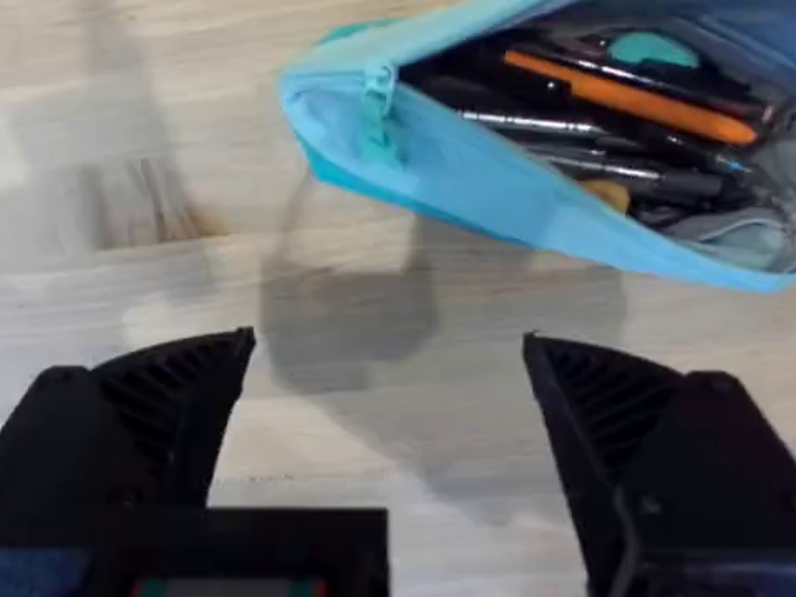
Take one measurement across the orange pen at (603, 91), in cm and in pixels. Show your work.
Actual span ≈ 11.5 cm
Endpoints: (503, 60), (756, 139)
Span in the image = √((756 - 503)² + (139 - 60)²) = 265 px
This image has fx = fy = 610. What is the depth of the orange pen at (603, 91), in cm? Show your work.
Depth = focal length × actual span / span in the image = 610 × 11.5 / 265 = 26.5 cm
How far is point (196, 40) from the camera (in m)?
0.31
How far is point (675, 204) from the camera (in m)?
0.28
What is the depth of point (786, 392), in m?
0.31
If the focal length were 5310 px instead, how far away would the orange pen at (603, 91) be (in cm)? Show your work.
Depth = focal length × actual span / span in the image = 5310 × 11.5 / 265 = 230.4 cm
